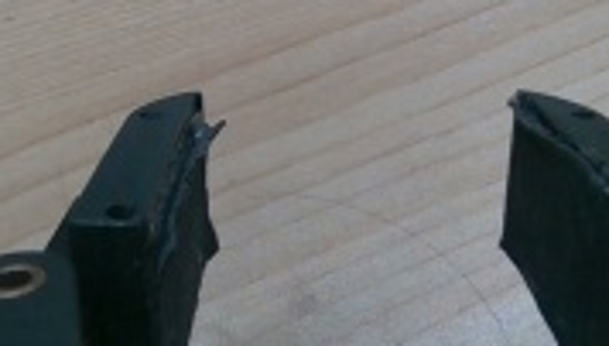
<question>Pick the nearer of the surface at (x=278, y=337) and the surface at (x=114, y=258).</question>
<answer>The surface at (x=114, y=258).</answer>
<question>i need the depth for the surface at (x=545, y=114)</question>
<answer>9.3cm.</answer>
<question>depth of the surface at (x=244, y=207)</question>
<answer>15.7cm.</answer>
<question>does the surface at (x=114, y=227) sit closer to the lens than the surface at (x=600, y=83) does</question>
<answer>Yes.</answer>
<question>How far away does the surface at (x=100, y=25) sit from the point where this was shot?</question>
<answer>18.7cm.</answer>
